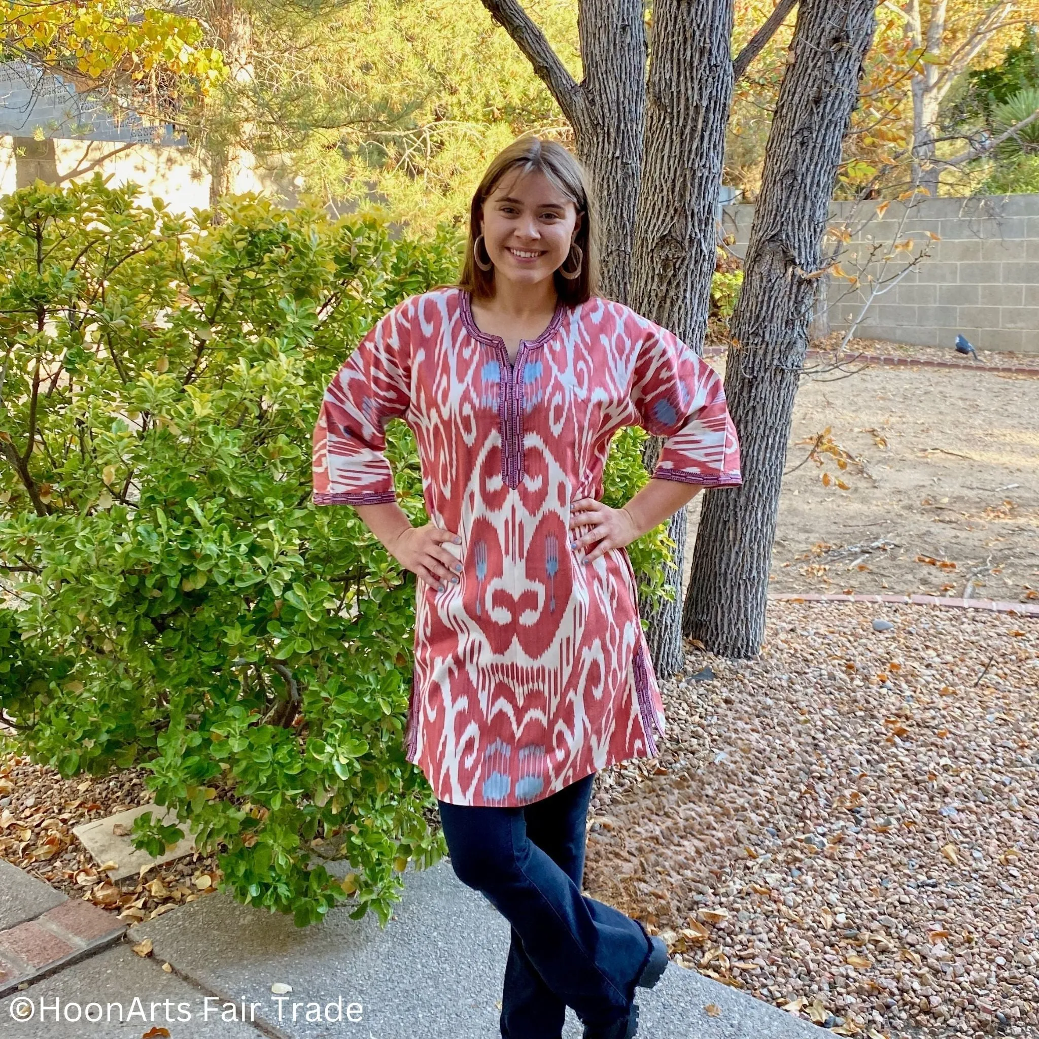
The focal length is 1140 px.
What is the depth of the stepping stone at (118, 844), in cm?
335.9
